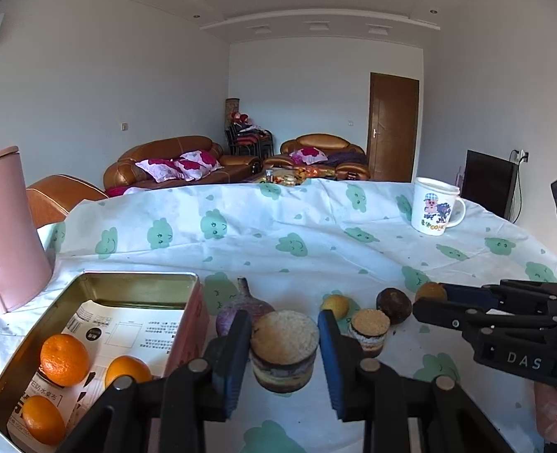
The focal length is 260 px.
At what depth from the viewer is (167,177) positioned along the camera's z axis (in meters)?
2.250

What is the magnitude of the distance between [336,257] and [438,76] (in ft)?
13.169

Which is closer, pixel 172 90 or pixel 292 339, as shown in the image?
pixel 292 339

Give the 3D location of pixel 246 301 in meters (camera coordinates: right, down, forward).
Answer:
(-0.025, 0.057, 0.187)

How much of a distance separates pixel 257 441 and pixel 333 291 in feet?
0.593

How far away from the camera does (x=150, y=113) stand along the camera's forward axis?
106.21 inches

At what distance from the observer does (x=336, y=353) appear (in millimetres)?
81

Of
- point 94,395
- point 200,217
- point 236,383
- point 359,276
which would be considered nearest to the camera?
point 236,383

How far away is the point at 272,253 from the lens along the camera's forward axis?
35.3 centimetres

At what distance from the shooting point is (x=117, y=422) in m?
0.043

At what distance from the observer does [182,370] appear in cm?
6.9

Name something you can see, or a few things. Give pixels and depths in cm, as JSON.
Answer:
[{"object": "open tin", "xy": [138, 279], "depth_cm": 22.0}, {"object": "layered cake", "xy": [284, 355], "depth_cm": 9.4}]

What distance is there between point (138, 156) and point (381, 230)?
2.716 metres

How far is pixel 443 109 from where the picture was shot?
2.746m

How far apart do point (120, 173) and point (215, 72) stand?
2.841m

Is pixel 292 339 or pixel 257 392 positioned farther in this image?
pixel 257 392

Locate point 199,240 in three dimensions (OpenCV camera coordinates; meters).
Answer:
(-0.124, 0.020, 0.386)

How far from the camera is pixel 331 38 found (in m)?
3.562
